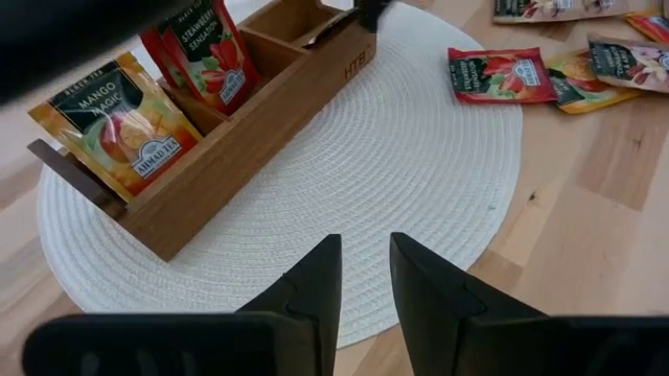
Prompt: how far between the surface at (x=633, y=109) and the surface at (x=568, y=277)
Report lengths in mm. Format: JSON
Response: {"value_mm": 157}

Prompt: Say whether the surface at (x=418, y=191) is located less than 100mm from the camera that shot this. Format: JSON
Response: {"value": false}

Prompt: What's the additional depth of the surface at (x=633, y=109) compared with the surface at (x=123, y=157)? Report lengths in mm. Format: JSON
Response: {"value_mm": 40}

